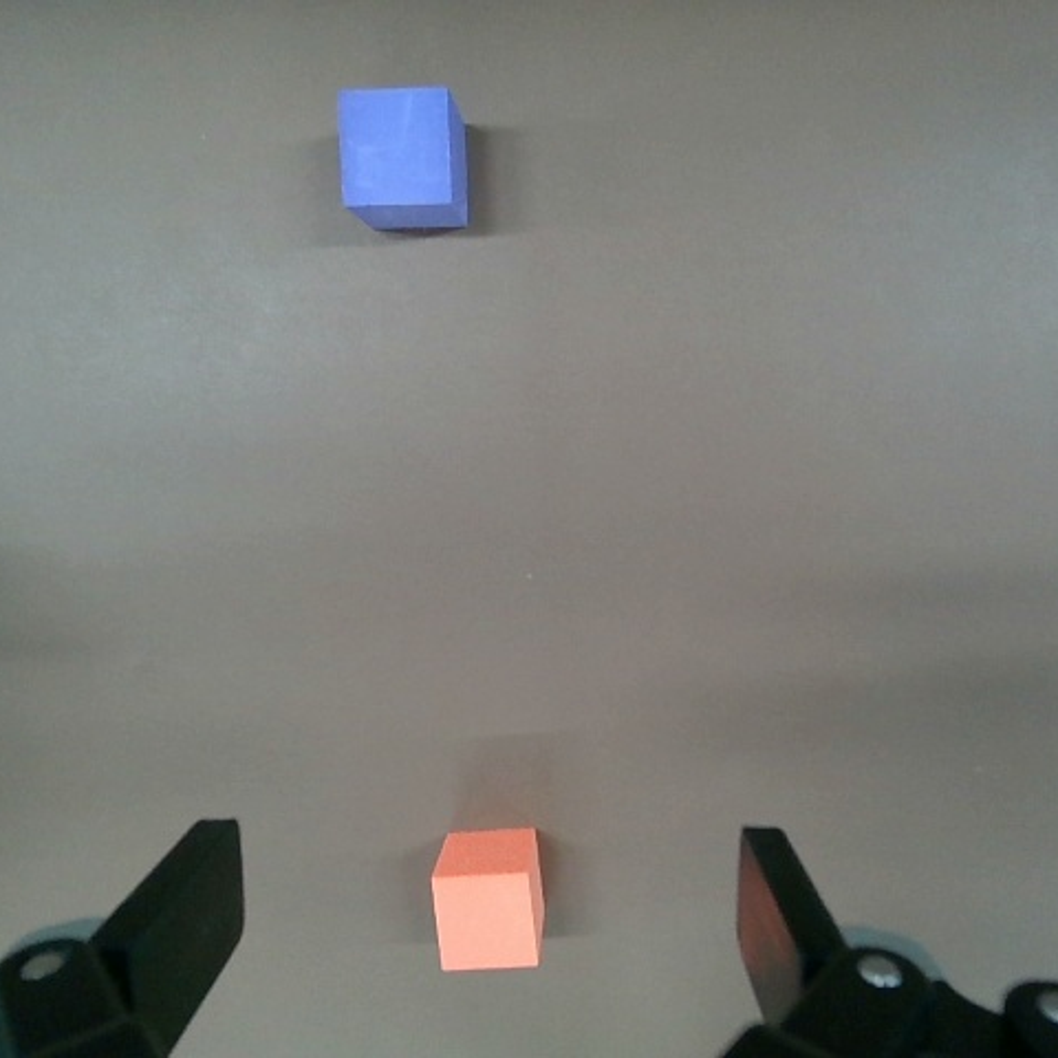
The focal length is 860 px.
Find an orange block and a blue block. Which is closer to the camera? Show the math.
Orange block: pixel (488, 887), depth ≈ 51.7 cm
Blue block: pixel (400, 133), depth ≈ 45.2 cm
Compare the depths: 45.2 < 51.7
Closer: blue block
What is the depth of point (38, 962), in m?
0.11
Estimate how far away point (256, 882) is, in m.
0.59
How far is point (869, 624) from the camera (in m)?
0.54
